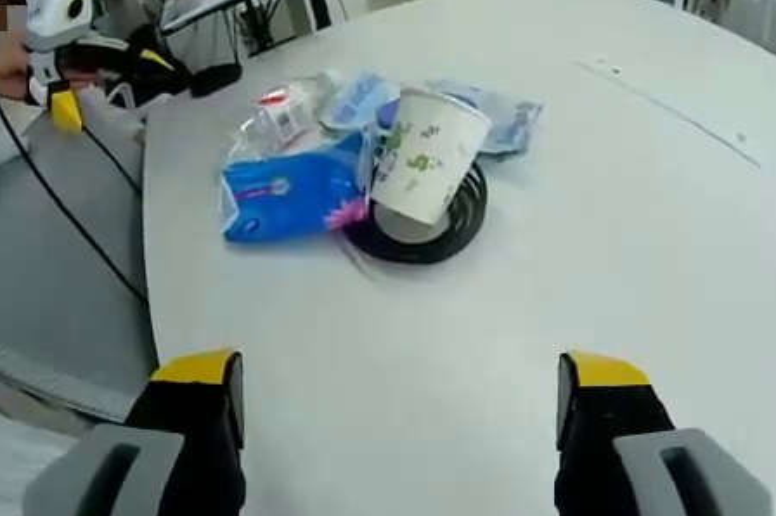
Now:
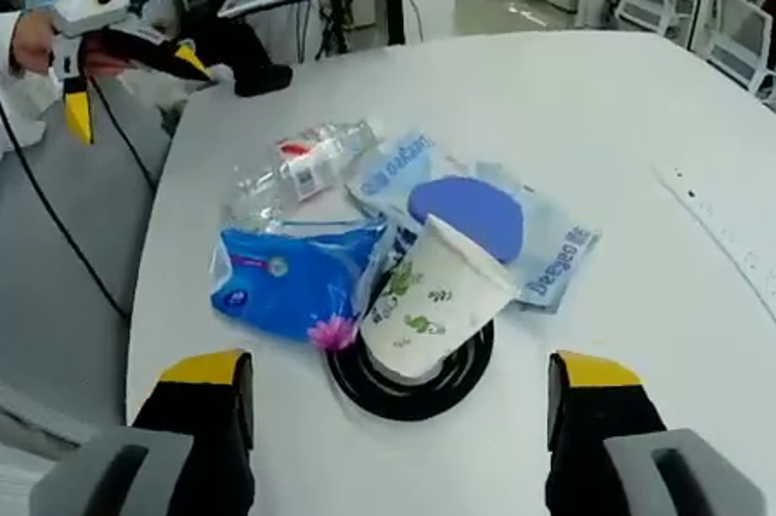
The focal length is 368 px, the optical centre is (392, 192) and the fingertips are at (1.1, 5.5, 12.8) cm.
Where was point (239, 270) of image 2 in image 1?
[245, 205]
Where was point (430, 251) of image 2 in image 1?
[412, 105]
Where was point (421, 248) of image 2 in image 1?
[404, 107]
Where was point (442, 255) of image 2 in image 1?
[422, 102]
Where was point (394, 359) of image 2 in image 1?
[406, 204]
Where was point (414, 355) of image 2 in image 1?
[423, 196]
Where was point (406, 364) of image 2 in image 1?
[417, 207]
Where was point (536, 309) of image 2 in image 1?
[509, 155]
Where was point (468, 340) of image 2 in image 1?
[464, 181]
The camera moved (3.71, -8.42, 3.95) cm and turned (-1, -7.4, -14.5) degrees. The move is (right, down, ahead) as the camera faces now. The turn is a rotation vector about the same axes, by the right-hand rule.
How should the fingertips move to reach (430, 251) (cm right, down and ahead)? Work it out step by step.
Match in image 1: (412, 105)
Lens distortion: small
Without the rotation = (412, 105) rotated by (1, 7.4, 14.5) degrees = (483, 111)
Parallax in y = 111 - 251 = -140 px
Pixels from centre = 111 - 192 = -81 px
Depth = (focal length * move down - pixels from centre * move ahead) / parallax = (368 * (-8.42) - (-81) * 3.95) / (-140) = (-3098.56 - (-319.95)) / (-140) = -2778.61 / (-140) = 19.8 cm
Right of the camera = (x - centre x) * depth / focal length = (430 - 392) * 19.8 / 368 = 2.0 cm
Down from the camera = (y - centre y) * depth / focal length = (251 - 192) * 19.8 / 368 = 3.2 cm
Offset = (right, down, depth) - fingertips = (2.0, 3.2, 19.8) - (1.1, 5.5, 12.8) = (0.9, -2.3, 7.0) cm
Would the fingertips close on that exact spot? no
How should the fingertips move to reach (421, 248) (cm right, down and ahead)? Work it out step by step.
Match in image 1: (404, 107)
Lens distortion: small
Without the rotation = (404, 107) rotated by (1, 7.4, 14.5) degrees = (474, 111)
Parallax in y = 111 - 248 = -137 px
Pixels from centre = 111 - 192 = -81 px
Depth = (focal length * move down - pixels from centre * move ahead) / parallax = (368 * (-8.42) - (-81) * 3.95) / (-137) = (-3098.56 - (-319.95)) / (-137) = -2778.61 / (-137) = 20.3 cm
Right of the camera = (x - centre x) * depth / focal length = (421 - 392) * 20.3 / 368 = 1.6 cm
Down from the camera = (y - centre y) * depth / focal length = (248 - 192) * 20.3 / 368 = 3.1 cm
Offset = (right, down, depth) - fingertips = (1.6, 3.1, 20.3) - (1.1, 5.5, 12.8) = (0.5, -2.4, 7.5) cm
Would the fingertips close on that exact spot? no
